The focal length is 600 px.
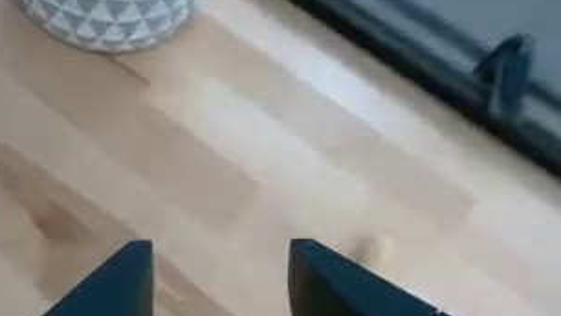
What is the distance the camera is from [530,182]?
434 millimetres

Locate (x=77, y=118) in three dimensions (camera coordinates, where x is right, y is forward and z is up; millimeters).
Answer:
(-123, 349, 24)

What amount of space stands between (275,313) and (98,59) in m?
0.192

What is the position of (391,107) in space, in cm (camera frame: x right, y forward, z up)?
(7.3, 42.9, 3.4)

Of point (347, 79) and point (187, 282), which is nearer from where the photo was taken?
point (187, 282)

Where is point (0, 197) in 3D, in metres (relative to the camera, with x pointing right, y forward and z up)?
(-0.154, 0.310, -0.022)

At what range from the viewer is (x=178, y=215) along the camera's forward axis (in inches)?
13.38

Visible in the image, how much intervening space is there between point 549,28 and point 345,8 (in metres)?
1.394

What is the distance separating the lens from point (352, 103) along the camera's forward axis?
42.0cm

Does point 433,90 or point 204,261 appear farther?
point 433,90

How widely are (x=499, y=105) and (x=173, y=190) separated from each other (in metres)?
0.227

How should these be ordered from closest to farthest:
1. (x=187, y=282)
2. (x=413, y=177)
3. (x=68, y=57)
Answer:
1. (x=187, y=282)
2. (x=68, y=57)
3. (x=413, y=177)

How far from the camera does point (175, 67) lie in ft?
1.279

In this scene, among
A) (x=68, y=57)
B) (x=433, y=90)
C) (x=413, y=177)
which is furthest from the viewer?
(x=433, y=90)

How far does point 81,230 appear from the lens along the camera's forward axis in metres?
0.317

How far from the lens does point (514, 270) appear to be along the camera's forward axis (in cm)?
39.4

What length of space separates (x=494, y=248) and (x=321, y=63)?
16.3 centimetres

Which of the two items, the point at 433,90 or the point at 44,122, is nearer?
the point at 44,122

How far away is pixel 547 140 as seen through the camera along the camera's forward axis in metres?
0.440

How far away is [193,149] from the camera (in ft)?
1.194

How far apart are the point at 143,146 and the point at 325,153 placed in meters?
0.117

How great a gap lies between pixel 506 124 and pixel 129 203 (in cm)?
26.0

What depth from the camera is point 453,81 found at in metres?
0.438
